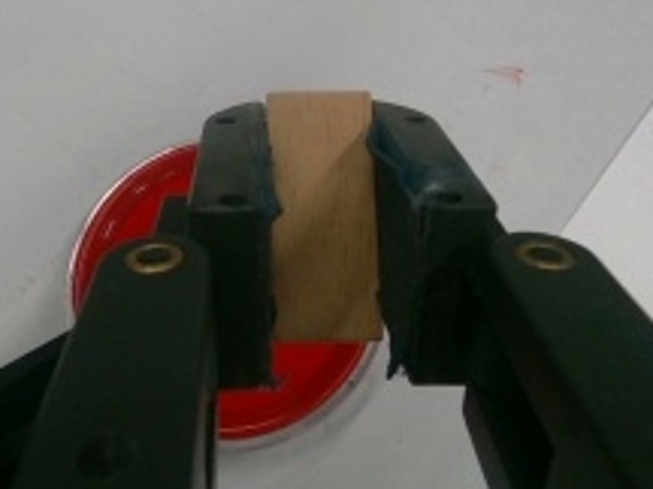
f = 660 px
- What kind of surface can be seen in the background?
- It is a plain, flat, whitish-grey surface.
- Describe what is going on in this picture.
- A dark two-fingered gripper is holding a rectangular piece of light brown wood between its jaws. Below it, a round red dish-like object sits on a pale surface. A small reddish mark is visible on the surface toward the upper right.
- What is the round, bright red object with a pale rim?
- It looks like a shallow round dish or lid.
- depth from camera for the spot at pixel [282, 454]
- 0.166 m.
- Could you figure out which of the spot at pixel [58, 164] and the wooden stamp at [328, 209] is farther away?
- The spot at pixel [58, 164].
